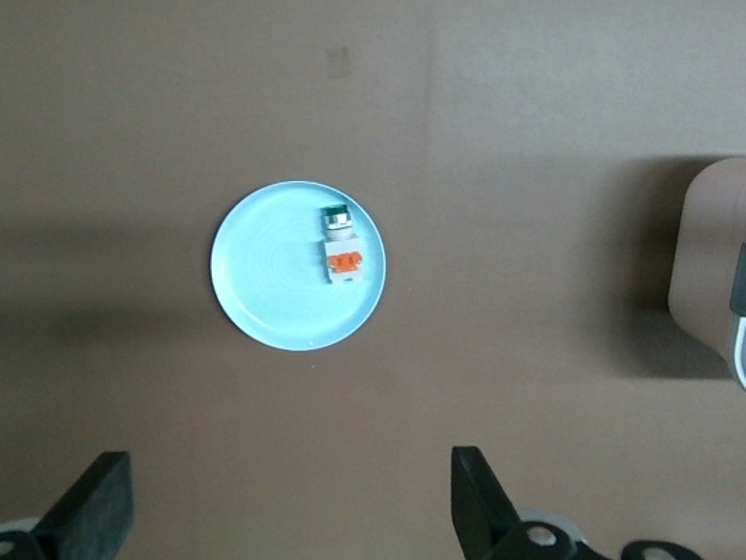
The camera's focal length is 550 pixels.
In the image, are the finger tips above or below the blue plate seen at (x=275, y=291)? Below
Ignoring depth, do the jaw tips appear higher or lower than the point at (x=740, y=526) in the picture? Higher
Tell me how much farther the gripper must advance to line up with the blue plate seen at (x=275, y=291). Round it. 0.43 m
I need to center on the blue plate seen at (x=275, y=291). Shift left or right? Left
